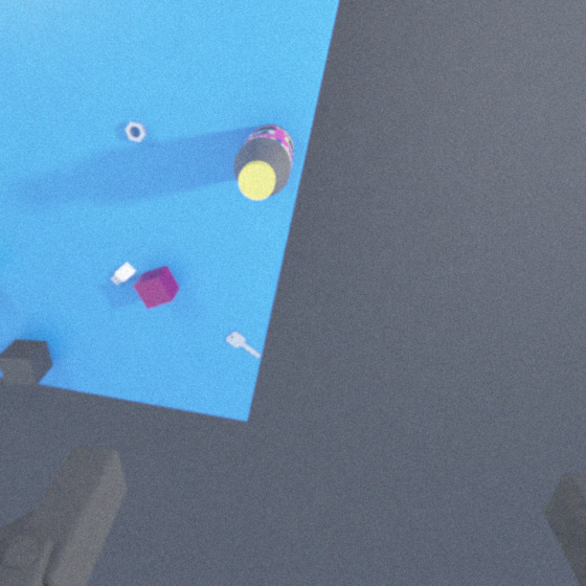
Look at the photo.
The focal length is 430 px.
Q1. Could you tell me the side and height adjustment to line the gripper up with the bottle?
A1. 1.8 in to the left, then 0.0 in up

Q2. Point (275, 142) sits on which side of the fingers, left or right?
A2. left

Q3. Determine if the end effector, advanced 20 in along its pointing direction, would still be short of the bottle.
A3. no

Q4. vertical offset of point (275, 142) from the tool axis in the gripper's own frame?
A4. 0.4 in up

